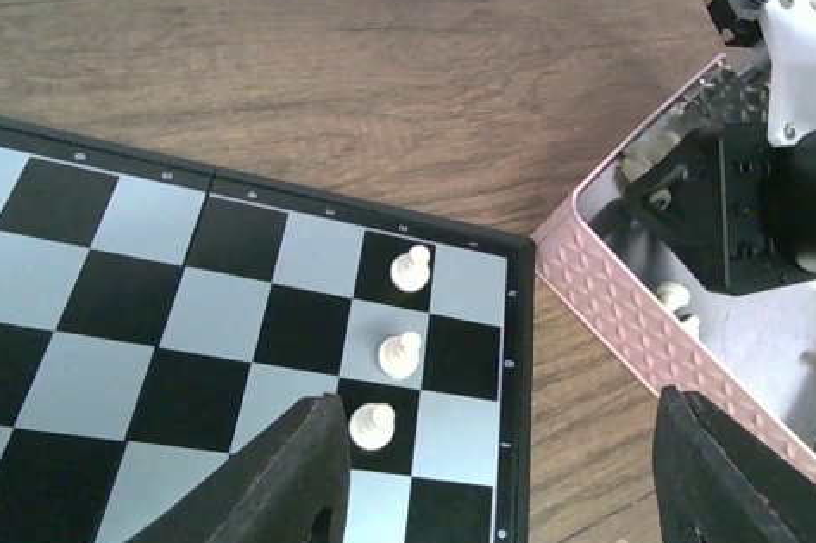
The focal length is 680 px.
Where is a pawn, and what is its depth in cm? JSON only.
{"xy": [375, 419], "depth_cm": 23.7}
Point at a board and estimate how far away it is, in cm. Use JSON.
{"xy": [144, 304], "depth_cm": 23.9}
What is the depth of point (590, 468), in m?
0.285
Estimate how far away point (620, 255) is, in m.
0.343
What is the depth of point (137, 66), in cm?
30.3
